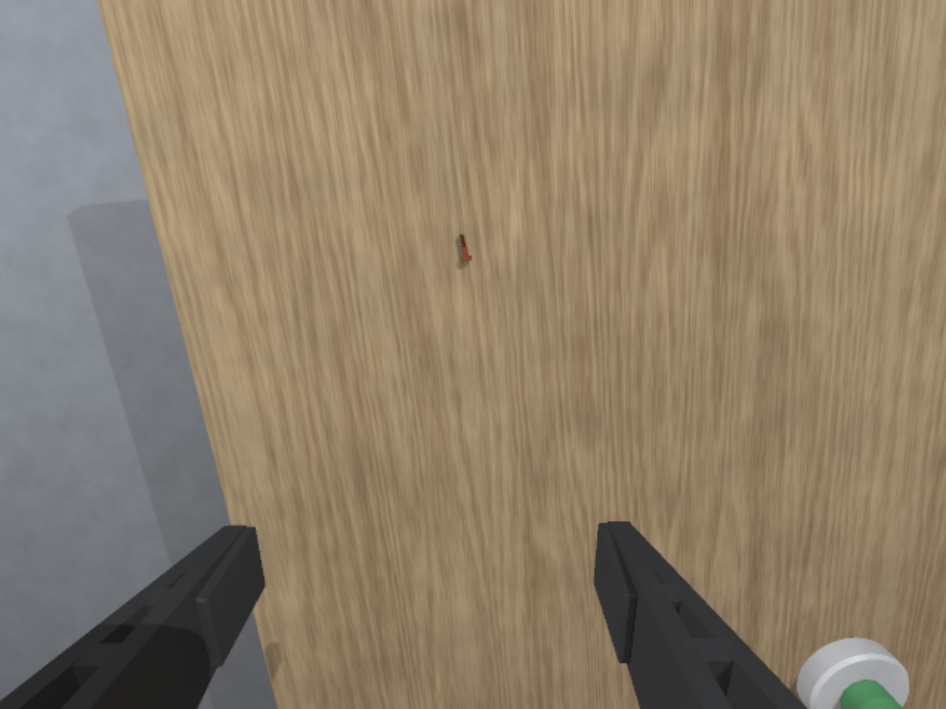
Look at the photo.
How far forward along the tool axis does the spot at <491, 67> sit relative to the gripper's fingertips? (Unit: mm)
About 266 millimetres.
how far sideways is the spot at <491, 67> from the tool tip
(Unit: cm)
Right 2.1 centimetres.
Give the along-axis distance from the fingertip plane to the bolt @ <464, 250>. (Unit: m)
About 0.253 metres.
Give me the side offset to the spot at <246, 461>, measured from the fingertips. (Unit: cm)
Left 16.6 centimetres.
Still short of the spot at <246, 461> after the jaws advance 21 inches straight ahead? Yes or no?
No.
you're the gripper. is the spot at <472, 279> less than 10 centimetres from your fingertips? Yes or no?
No.
